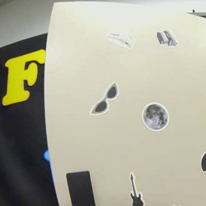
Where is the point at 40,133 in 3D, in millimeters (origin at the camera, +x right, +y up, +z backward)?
(-300, -149, -925)

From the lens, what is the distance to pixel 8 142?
37.84 inches

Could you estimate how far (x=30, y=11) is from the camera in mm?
1340

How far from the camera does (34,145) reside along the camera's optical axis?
3.018 feet

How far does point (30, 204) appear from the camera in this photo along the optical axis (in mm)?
841

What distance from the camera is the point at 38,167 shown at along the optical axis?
88.7 cm

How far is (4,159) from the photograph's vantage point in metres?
0.922

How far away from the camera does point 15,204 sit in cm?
86.1

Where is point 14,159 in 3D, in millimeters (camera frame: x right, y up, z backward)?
(-459, -288, -931)

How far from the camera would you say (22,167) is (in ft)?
2.991

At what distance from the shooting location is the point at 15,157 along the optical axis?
3.064 ft

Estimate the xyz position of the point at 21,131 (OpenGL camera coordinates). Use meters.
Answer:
(-0.410, -0.138, -0.954)
